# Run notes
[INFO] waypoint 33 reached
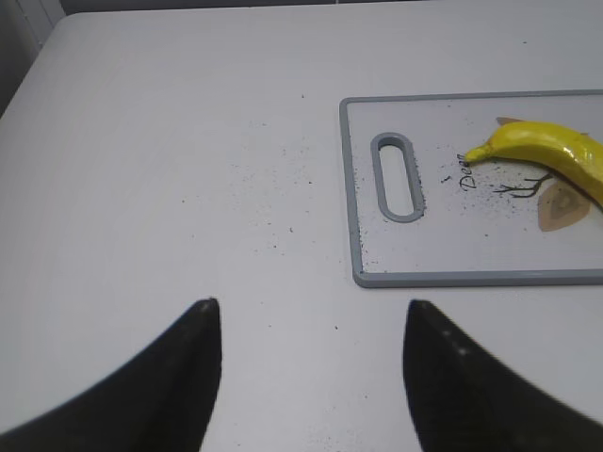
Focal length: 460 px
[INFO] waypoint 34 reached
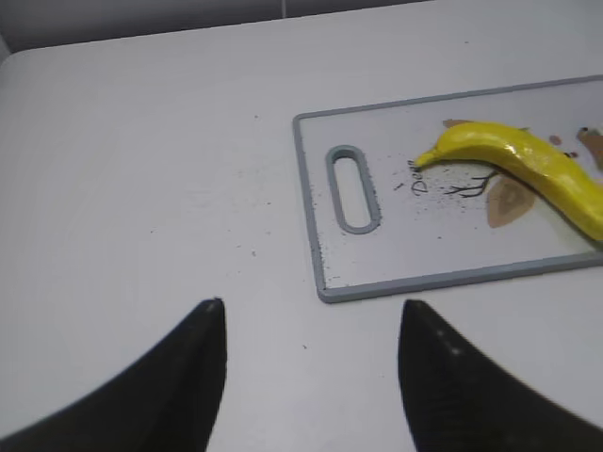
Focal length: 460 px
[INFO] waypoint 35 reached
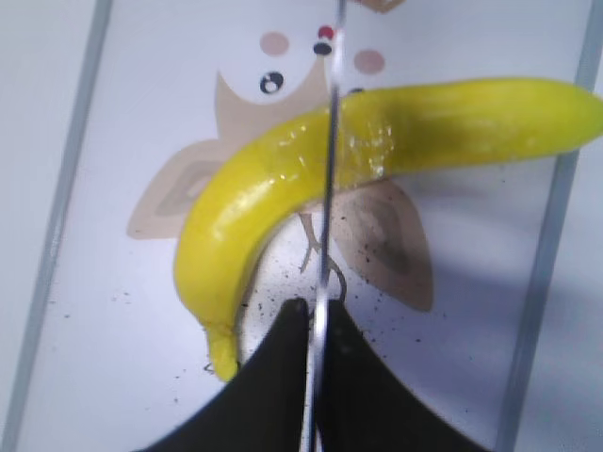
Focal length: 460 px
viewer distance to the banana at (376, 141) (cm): 17.4
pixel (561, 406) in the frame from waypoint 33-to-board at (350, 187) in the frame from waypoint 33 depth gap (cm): 35.2
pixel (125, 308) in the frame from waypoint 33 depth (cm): 35.9
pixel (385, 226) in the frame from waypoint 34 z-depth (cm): 41.4
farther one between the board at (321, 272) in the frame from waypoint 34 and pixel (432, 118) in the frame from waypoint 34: pixel (432, 118) in the frame from waypoint 34
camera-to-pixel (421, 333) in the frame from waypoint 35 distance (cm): 19.9
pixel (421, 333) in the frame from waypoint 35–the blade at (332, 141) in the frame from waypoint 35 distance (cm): 9.2
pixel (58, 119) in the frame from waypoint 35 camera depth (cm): 22.4
